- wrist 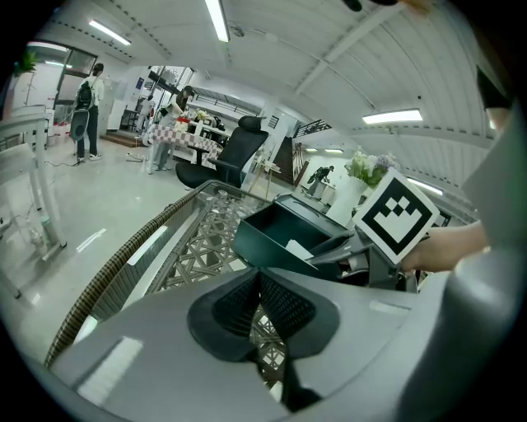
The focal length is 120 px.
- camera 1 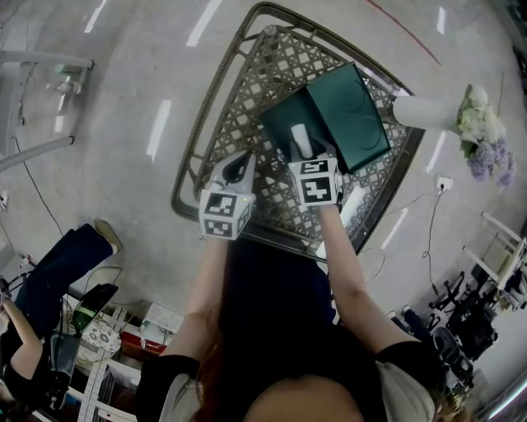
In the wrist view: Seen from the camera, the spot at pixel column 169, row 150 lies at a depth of 178 centimeters.
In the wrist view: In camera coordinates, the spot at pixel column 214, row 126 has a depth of 251 centimeters.
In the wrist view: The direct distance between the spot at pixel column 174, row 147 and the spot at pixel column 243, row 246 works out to 246 centimeters.
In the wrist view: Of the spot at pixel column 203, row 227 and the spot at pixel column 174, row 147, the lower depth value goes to the spot at pixel column 203, row 227.
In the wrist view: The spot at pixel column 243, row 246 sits 18 centimeters from the camera.
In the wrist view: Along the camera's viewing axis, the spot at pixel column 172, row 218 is 18 centimeters out.
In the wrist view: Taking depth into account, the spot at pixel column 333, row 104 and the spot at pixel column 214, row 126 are 296 centimeters apart.
